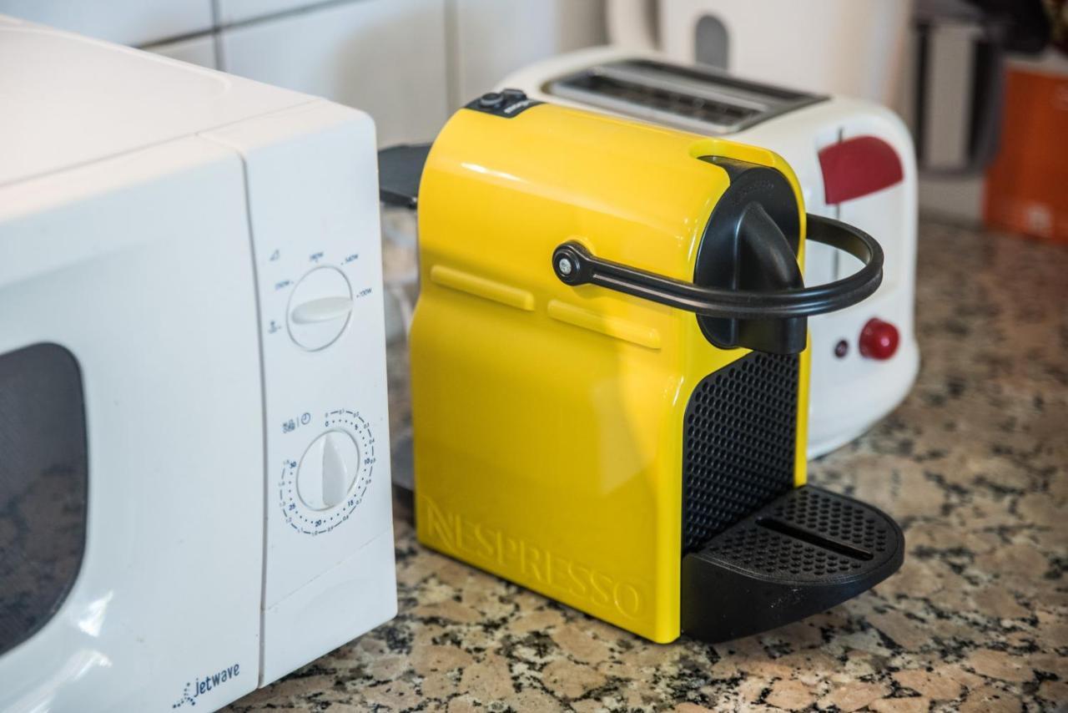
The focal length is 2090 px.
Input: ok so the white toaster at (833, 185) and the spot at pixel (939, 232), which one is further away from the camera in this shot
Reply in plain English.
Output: The spot at pixel (939, 232) is the more distant one.
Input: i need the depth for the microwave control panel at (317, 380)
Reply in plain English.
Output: 937 mm from the camera.
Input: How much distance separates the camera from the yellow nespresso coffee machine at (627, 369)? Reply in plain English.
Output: It's about 1000 mm away.
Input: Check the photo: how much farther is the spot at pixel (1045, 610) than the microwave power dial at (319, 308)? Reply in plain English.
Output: Approximately 149 mm.
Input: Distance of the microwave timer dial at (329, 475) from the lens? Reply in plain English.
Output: Looks like 957 mm.
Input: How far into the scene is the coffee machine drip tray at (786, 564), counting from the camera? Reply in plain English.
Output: It's roughly 1019 mm from the lens.
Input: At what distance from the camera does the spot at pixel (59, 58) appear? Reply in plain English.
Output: Somewhere near 991 mm.
